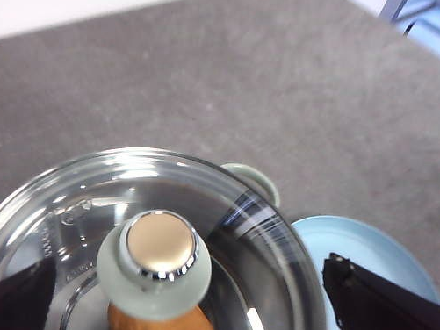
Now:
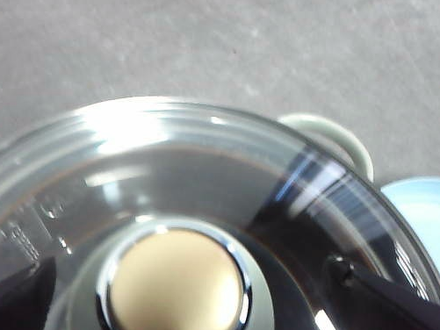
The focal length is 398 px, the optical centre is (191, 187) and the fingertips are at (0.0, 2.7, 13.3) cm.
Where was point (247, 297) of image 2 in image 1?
[196, 253]
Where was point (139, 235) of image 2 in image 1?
[143, 214]
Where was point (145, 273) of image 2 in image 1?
[146, 231]
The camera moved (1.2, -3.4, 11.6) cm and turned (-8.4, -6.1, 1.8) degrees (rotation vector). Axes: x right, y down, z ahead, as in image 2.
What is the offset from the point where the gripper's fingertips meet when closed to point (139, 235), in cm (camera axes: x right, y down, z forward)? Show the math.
In image 1: (143, 214)
Lens distortion: small
Corrected for the turn = (143, 214) rotated by (8.4, 6.1, -1.8) degrees = (186, 156)
Disparity in y = 156 - 235 = -79 px
Pixels from centre = 156 - 187 = -31 px
Depth = (focal length * move down - pixels from centre * move ahead) / disparity = (398 * (-3.4) - (-31) * 11.6) / (-79) = (-1353.2 - (-359.6)) / (-79) = -993.6 / (-79) = 12.6 cm
Right of the camera = (x - centre x) * depth / focal length = (139 - 191) * 12.6 / 398 = -1.6 cm
Down from the camera = (y - centre y) * depth / focal length = (235 - 187) * 12.6 / 398 = 1.5 cm
Offset = (right, down, depth) - fingertips = (-1.6, 1.5, 12.6) - (0.0, 2.7, 13.3) = (-1.6, -1.2, -0.7) cm
Between the fingers? maybe
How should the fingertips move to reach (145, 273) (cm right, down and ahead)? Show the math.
In image 1: (146, 231)
Lens distortion: small
Corrected for the turn = (146, 231) rotated by (8.4, 6.1, -1.8) degrees = (189, 173)
Disparity in y = 173 - 273 = -100 px
Pixels from centre = 173 - 187 = -14 px
Depth = (focal length * move down - pixels from centre * move ahead) / disparity = (398 * (-3.4) - (-14) * 11.6) / (-100) = (-1353.2 - (-162.4)) / (-100) = -1190.8 / (-100) = 11.9 cm
Right of the camera = (x - centre x) * depth / focal length = (145 - 191) * 11.9 / 398 = -1.4 cm
Down from the camera = (y - centre y) * depth / focal length = (273 - 187) * 11.9 / 398 = 2.6 cm
Offset = (right, down, depth) - fingertips = (-1.4, 2.6, 11.9) - (0.0, 2.7, 13.3) = (-1.4, -0.1, -1.4) cm
Between the fingers? yes
